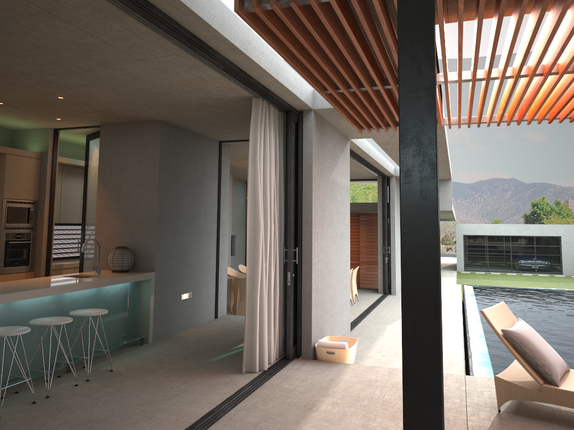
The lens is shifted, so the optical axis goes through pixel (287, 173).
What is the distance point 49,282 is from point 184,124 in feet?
9.17

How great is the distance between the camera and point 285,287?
5.98 metres

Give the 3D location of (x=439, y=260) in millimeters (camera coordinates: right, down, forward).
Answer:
(496, 283, 1615)

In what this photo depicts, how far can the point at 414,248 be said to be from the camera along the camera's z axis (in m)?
1.64

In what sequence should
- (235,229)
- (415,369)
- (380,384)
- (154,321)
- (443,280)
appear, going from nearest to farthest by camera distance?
(415,369), (380,384), (154,321), (235,229), (443,280)

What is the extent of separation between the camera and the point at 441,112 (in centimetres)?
619

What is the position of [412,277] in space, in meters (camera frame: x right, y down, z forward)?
(0.42, 0.35, 1.64)

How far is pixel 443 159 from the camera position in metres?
10.4

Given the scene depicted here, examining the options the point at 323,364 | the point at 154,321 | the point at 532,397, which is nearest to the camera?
the point at 532,397

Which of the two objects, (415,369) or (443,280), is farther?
(443,280)

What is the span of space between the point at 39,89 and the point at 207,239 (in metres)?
3.56

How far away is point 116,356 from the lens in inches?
225

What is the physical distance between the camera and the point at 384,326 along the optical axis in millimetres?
9265

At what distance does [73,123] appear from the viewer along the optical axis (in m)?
7.06

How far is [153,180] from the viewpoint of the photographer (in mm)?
6701

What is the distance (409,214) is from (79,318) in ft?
14.6

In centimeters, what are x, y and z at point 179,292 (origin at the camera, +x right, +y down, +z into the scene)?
(-155, 171, 709)

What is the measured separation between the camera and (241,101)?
5.73 metres

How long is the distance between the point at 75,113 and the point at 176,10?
3.71m

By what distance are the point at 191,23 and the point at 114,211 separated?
407 centimetres

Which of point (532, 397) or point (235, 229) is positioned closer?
point (532, 397)

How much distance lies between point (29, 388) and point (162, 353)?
1.86 metres
